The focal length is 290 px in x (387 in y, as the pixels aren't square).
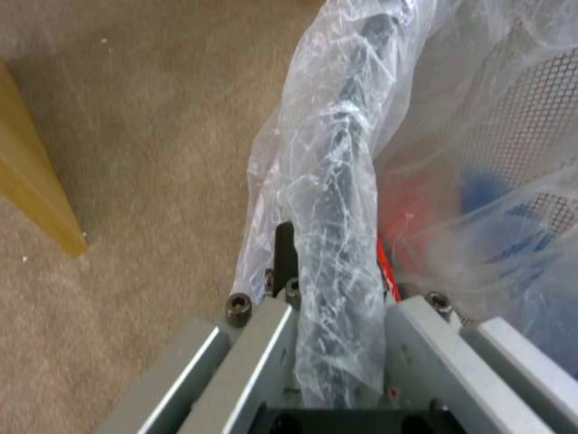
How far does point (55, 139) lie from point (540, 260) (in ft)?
2.270

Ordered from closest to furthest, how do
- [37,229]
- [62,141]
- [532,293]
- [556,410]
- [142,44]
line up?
1. [556,410]
2. [532,293]
3. [37,229]
4. [62,141]
5. [142,44]

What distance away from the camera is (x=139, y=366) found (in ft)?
1.349

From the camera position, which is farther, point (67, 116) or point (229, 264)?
point (67, 116)

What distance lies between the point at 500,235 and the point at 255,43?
23.21 inches

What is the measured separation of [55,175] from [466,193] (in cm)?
59.5

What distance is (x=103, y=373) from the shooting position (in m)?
0.405

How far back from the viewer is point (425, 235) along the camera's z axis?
9.89 inches

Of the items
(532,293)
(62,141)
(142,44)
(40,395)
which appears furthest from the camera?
(142,44)

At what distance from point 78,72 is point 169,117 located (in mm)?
206

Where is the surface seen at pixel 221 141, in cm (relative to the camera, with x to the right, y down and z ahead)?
(-12.6, -10.9, 56.1)

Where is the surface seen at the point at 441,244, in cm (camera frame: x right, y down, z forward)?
(12.8, 1.6, 24.5)

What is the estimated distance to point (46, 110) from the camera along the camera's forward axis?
1.813 ft

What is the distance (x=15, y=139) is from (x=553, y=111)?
557 mm

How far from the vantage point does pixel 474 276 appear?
0.763 ft

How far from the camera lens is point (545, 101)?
0.573 feet

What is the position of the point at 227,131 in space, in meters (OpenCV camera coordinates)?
(-0.116, -0.126, 0.571)

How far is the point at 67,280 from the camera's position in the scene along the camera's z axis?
0.446 m

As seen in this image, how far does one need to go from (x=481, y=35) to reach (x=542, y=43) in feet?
0.103

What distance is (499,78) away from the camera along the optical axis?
180 mm

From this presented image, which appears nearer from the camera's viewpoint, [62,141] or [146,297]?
[146,297]

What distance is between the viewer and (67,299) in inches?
17.17

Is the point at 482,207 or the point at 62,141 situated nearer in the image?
the point at 482,207
